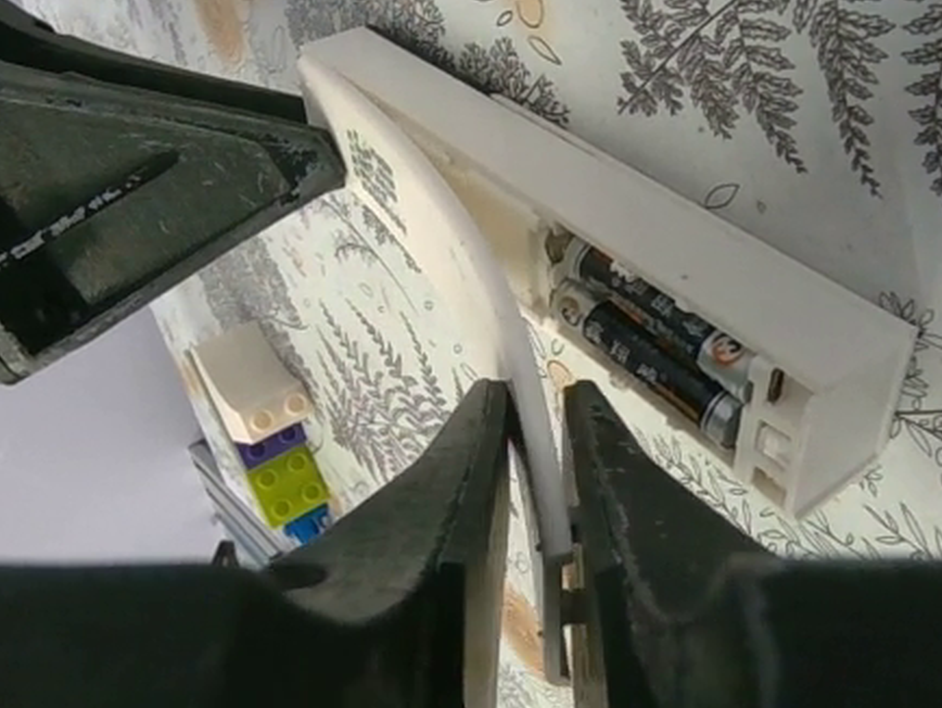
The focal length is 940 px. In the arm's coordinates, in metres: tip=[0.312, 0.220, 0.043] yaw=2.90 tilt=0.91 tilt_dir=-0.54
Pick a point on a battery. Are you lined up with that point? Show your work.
Battery: pixel (593, 315)
Spot straight below the gripper: (620, 353)
Error right in the picture ~ -0.007 m
Error up in the picture ~ 0.003 m
Picture right, in the arm's axes = (cos(yaw), sin(yaw)) = (cos(2.90), sin(2.90)) = (-0.971, 0.239)
Picture up, in the arm's axes = (-sin(yaw), cos(yaw)) = (-0.239, -0.971)
Move = error right * picture right + error up * picture up = -0.007 * (-0.971, 0.239) + 0.003 * (-0.239, -0.971) = (0.006, -0.005) m
New position = tip + move = (0.312, 0.220) + (0.006, -0.005) = (0.318, 0.215) m
Length of the move = sqrt(0.006**2 + (-0.005)**2) = 0.008 m
Lined up (within 0.02 m)? 0.008 < 0.02, so yes
